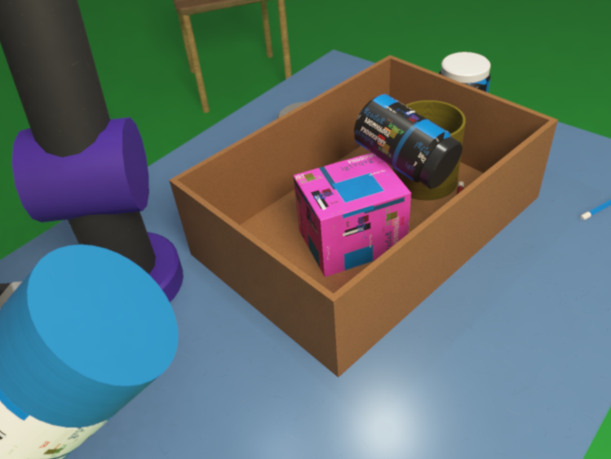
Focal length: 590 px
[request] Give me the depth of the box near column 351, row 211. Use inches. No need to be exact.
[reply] ~25 inches
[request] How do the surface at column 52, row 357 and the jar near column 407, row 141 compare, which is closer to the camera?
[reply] the surface at column 52, row 357
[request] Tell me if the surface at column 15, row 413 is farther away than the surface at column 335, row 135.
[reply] no
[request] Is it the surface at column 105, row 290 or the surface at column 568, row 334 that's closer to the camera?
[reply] the surface at column 105, row 290
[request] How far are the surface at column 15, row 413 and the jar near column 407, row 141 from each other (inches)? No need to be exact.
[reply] ~19 inches
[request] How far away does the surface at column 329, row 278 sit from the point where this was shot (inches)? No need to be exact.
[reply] ~28 inches
